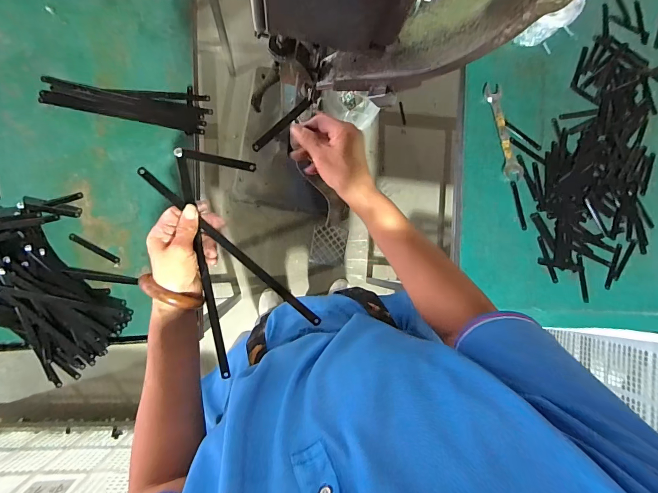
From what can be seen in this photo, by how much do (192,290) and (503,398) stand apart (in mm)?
347

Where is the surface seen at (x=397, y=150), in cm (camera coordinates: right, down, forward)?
(31.1, -43.5, 159.8)

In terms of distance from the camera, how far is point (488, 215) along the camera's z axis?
72.6cm

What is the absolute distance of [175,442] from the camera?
0.407 metres

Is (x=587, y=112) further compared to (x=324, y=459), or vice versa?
(x=587, y=112)

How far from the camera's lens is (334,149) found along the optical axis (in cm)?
42.7

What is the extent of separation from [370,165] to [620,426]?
143.6 centimetres

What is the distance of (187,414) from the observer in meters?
0.419

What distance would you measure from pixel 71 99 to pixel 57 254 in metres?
0.307

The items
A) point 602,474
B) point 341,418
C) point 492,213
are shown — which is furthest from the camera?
point 492,213

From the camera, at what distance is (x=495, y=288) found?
712mm

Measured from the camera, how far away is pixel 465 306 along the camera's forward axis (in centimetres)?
42.8

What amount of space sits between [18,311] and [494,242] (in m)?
0.921

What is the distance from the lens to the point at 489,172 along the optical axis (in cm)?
73.2

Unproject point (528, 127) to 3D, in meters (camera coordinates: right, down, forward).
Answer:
(0.426, -0.255, 0.758)

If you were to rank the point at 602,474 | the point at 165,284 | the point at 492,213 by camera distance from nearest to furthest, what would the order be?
the point at 602,474 < the point at 165,284 < the point at 492,213

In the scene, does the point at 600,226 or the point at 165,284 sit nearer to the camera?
the point at 165,284

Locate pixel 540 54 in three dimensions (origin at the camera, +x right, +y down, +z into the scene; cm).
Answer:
(45.7, -41.5, 76.5)

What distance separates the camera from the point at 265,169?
1.419 meters

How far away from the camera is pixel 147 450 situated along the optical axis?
40.1 cm

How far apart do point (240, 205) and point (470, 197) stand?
972 millimetres

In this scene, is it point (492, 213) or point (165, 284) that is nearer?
point (165, 284)

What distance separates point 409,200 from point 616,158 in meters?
0.850
